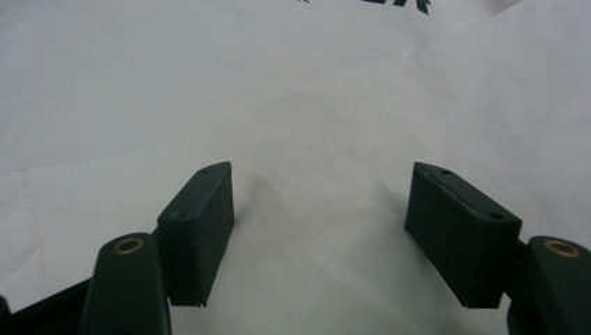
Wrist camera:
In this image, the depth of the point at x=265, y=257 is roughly ninety-nine millimetres.
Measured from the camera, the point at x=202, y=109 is one hundred thirty-two millimetres away.
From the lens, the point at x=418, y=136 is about one hundred twenty-three millimetres away.
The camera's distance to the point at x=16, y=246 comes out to one hundred one millimetres.
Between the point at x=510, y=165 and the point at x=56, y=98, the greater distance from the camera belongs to the point at x=56, y=98.
